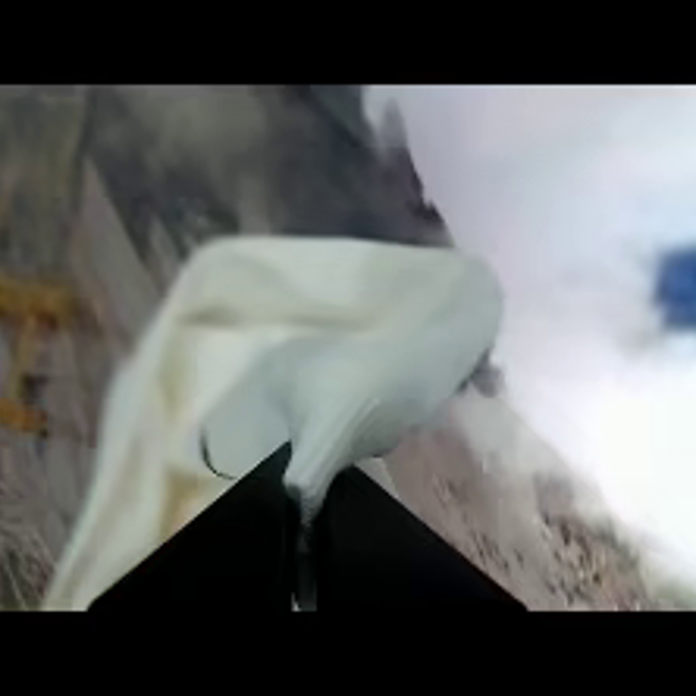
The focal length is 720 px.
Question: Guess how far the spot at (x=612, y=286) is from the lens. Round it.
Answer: 15in

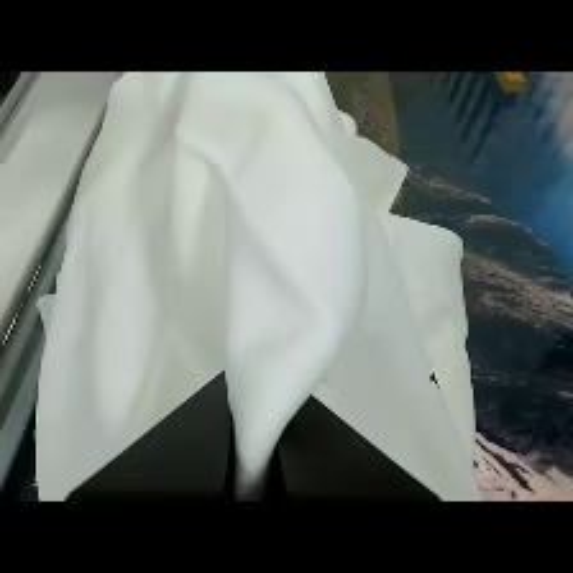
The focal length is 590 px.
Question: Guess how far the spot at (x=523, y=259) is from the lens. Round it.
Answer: 21in

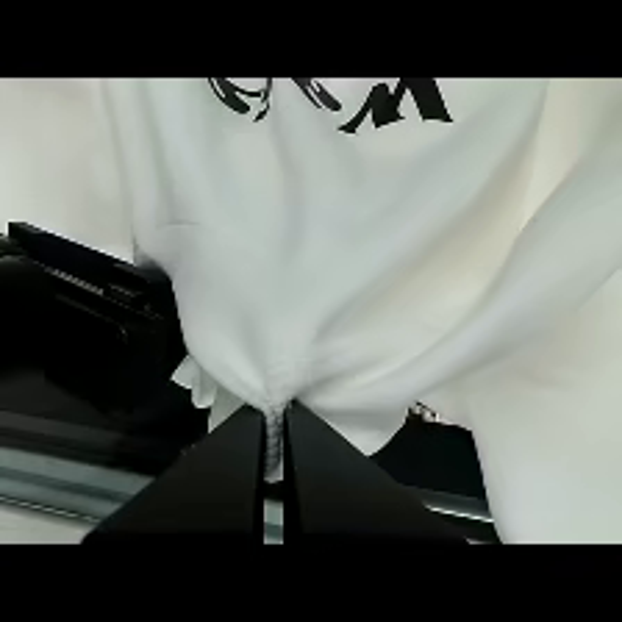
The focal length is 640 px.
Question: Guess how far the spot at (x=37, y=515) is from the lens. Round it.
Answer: 19in

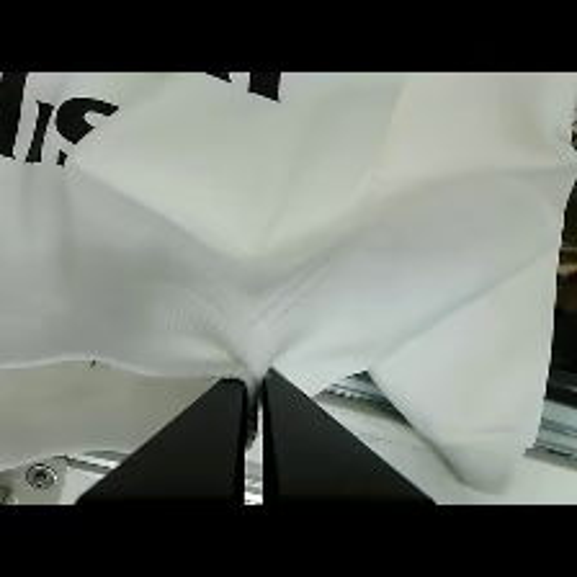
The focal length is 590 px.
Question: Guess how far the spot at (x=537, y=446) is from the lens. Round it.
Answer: 17in

